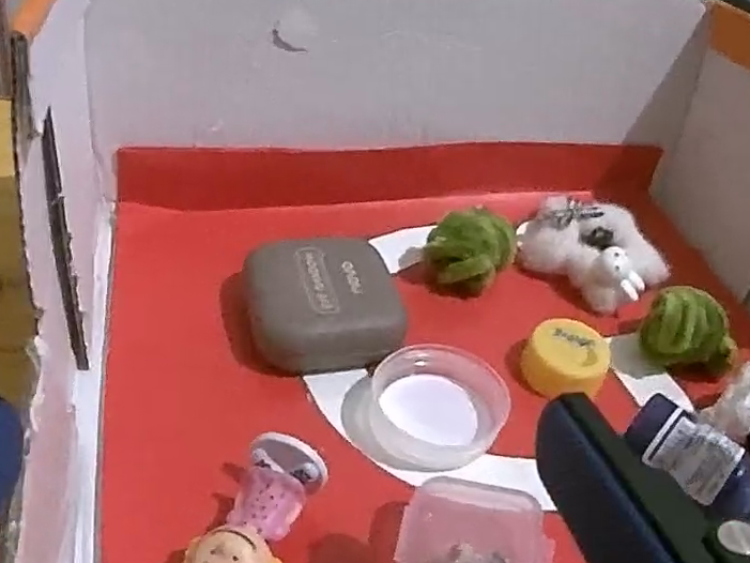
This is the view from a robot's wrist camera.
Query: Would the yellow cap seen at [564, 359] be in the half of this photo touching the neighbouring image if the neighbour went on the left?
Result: No
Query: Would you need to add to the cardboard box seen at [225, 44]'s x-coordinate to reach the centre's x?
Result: Yes
